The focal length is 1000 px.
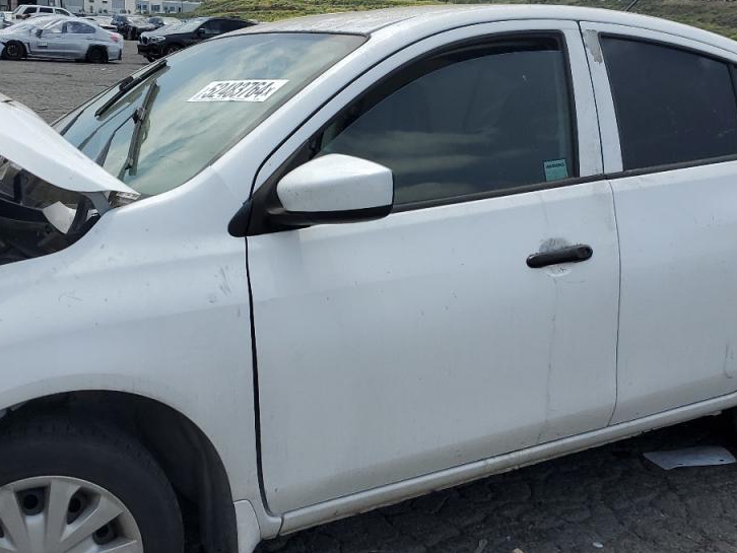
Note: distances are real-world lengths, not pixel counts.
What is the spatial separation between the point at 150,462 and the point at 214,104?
1212 millimetres

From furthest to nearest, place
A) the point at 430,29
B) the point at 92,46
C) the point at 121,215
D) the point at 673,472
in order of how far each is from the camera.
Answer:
the point at 92,46 → the point at 673,472 → the point at 430,29 → the point at 121,215

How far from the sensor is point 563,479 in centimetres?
417

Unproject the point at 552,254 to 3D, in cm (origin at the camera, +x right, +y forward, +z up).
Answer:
(60, 325, 7)

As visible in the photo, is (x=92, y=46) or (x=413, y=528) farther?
(x=92, y=46)

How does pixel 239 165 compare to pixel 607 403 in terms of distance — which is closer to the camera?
pixel 239 165

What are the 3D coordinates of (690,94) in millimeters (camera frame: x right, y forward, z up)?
(1220, 3837, 686)

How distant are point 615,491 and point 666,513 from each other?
25 centimetres

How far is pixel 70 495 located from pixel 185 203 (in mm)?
848

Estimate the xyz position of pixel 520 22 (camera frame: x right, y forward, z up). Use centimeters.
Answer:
(52, 346, 87)

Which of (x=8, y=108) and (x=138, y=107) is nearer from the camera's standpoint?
(x=8, y=108)

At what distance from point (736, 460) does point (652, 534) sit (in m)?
0.88

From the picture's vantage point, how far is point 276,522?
9.55 ft

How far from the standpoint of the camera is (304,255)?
9.33ft

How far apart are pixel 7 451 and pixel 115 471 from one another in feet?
0.92

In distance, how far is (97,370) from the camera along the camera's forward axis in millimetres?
2539

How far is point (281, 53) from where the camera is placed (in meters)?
3.44

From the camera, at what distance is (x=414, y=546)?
3.58 m

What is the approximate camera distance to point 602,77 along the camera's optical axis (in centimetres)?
358

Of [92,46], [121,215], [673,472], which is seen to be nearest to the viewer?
[121,215]

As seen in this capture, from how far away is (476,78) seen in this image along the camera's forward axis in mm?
3342

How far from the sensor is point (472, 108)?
10.9 ft

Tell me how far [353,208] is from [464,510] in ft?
5.31
